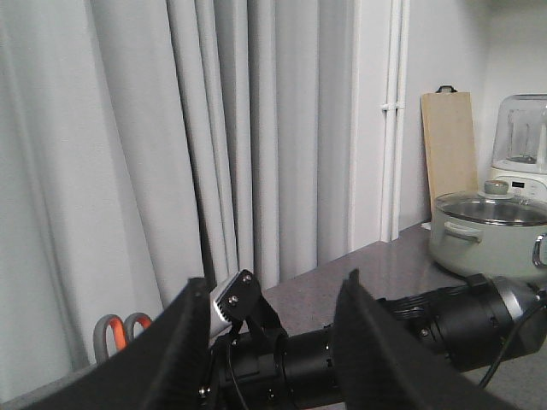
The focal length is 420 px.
Operator: Can you tell how far the spot at pixel (509,178) is from the camera?
Robot: Depth: 114.9 cm.
Operator: What's the camera depth reading for the spot at pixel (474,61)?
Robot: 132.4 cm, roughly.
Operator: In this image, which is closer: the spot at pixel (87,369) or the spot at pixel (404,386)?
Robot: Closer: the spot at pixel (404,386)
Operator: Which of these two is further from the camera: the spot at pixel (244,389), the spot at pixel (129,120)?
Robot: I'd go with the spot at pixel (129,120).
